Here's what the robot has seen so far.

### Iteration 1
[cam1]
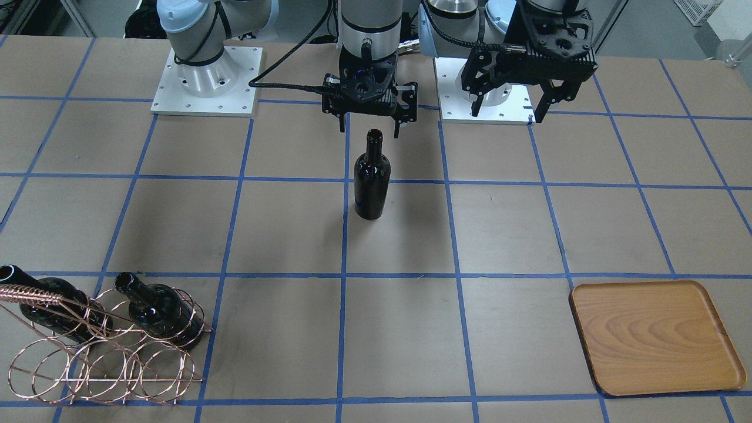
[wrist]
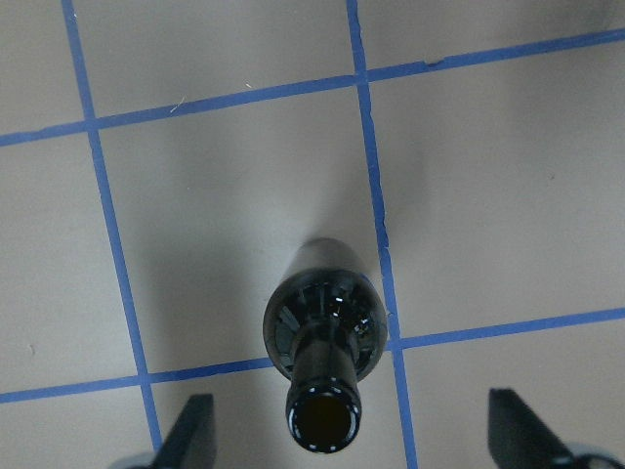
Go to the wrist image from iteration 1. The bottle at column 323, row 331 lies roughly 6.5 cm from the fingertips.

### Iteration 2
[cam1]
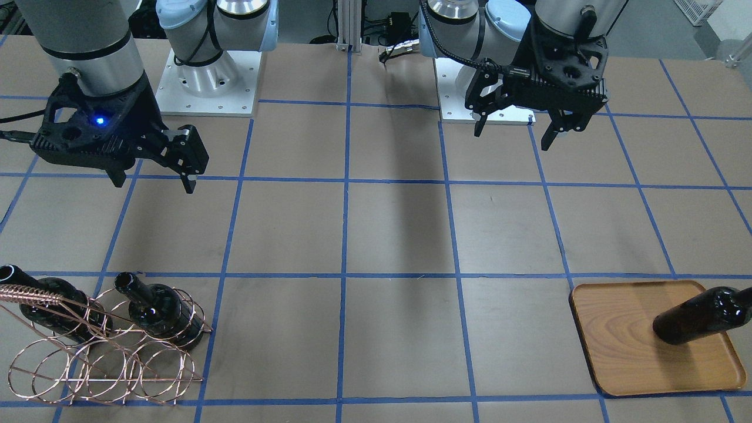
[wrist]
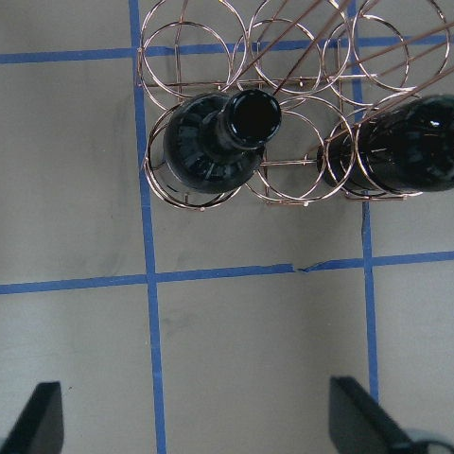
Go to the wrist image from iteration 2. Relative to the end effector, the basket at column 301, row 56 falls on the right.
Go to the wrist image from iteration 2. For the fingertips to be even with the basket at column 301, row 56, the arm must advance 33.0 cm.
